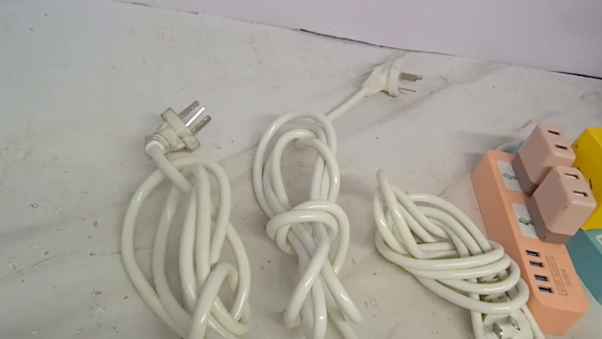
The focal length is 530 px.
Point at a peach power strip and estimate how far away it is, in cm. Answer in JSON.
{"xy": [557, 296], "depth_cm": 39.1}
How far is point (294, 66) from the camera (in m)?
0.523
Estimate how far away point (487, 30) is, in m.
0.639
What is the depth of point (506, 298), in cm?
38.0
